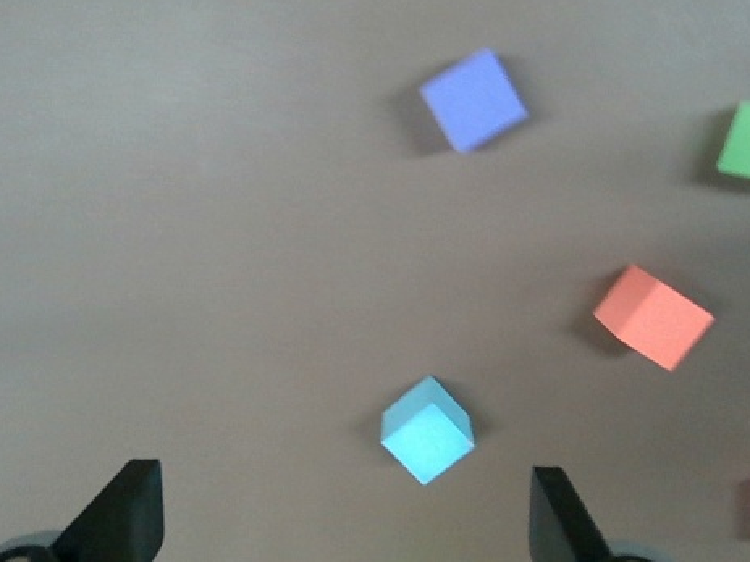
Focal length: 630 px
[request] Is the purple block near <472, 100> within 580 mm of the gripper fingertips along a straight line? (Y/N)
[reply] Y
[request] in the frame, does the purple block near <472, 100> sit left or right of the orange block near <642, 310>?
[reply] left
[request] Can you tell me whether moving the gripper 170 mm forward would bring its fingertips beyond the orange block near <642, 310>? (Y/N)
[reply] N
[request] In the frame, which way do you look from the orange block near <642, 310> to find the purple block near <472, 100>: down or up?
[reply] up
